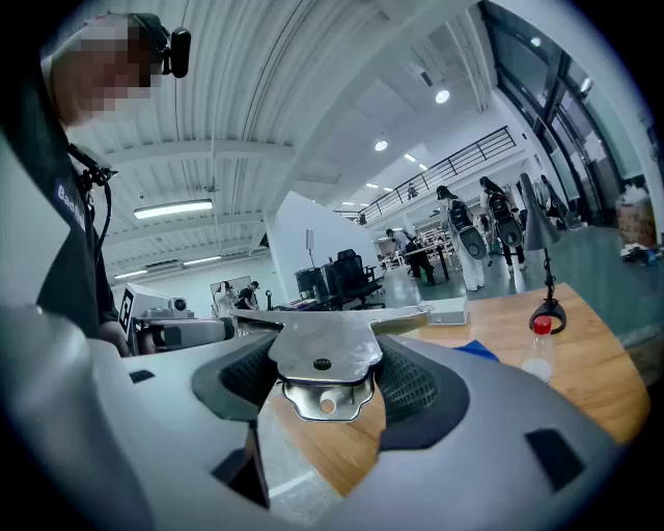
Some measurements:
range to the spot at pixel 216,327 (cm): 13
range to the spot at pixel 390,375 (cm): 6
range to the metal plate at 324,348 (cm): 7
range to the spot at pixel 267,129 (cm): 141
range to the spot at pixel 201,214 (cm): 246
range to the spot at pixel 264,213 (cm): 316
